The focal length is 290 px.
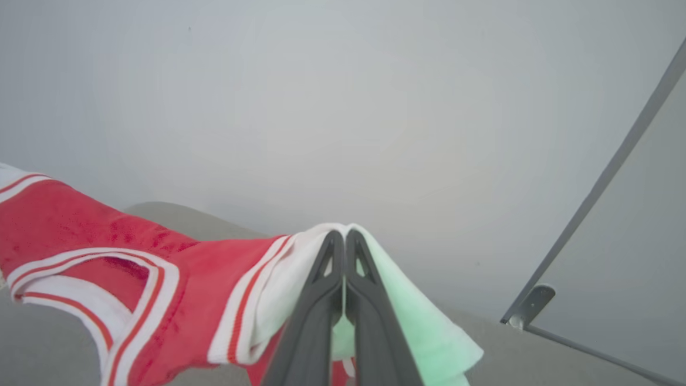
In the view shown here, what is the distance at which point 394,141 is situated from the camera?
20.24 inches

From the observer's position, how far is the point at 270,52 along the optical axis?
0.501 meters

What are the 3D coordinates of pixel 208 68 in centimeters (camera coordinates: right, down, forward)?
(-26.6, -24.6, 56.3)

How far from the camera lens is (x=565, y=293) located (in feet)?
1.721

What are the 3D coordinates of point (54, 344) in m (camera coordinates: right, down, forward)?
(-0.396, 0.208, 0.376)

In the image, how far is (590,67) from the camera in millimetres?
354

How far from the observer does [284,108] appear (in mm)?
555

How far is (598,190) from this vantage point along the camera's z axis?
44.1cm

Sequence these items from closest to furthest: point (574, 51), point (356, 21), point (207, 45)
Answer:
point (574, 51)
point (356, 21)
point (207, 45)

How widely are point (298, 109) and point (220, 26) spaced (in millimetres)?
200

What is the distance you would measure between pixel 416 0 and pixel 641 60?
0.286 meters

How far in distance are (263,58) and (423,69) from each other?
0.282m

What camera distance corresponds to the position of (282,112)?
56.2cm

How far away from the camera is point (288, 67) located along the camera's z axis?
50.6 centimetres

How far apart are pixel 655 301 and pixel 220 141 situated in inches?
35.52

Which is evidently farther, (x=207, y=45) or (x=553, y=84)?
(x=207, y=45)

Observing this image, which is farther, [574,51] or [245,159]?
[245,159]

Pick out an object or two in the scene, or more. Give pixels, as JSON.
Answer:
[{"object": "garment", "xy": [143, 290]}, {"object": "bracket", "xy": [533, 303]}]
